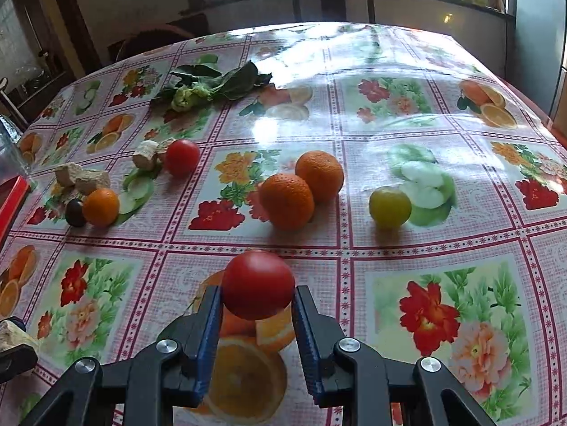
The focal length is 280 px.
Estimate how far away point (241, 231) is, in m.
0.188
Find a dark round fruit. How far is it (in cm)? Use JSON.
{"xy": [73, 209], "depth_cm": 22.0}
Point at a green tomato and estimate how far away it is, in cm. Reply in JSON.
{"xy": [389, 207], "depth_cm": 15.1}
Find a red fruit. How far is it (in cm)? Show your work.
Pixel: (256, 286)
Edge pixels: (221, 285), (294, 285)
Size in pixels = 294 − 221 = 73 px
Real size ≈ 3.1 cm
Depth = focal length × real size ÷ size in pixels = 280 × 3.1 ÷ 73 = 11.9 cm
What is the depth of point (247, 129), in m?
0.270
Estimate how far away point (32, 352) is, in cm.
12.5
